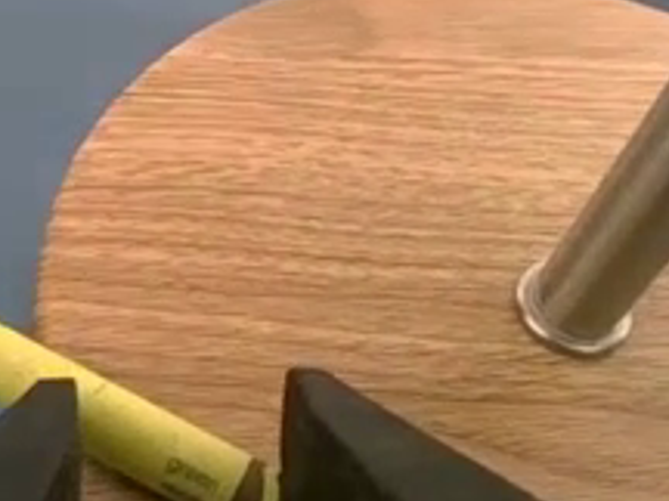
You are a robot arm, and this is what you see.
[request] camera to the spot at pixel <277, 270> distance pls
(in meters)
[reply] Approximately 0.134 meters.
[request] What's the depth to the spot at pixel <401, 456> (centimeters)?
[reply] I'd estimate 8.8 centimeters.
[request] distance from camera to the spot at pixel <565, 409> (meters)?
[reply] The camera is 0.130 meters from the spot at pixel <565, 409>.
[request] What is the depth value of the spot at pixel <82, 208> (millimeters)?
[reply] Estimated at 133 millimeters.
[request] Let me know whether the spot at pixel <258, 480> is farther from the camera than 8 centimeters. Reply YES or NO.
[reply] YES
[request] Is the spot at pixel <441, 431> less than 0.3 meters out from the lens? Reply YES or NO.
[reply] YES
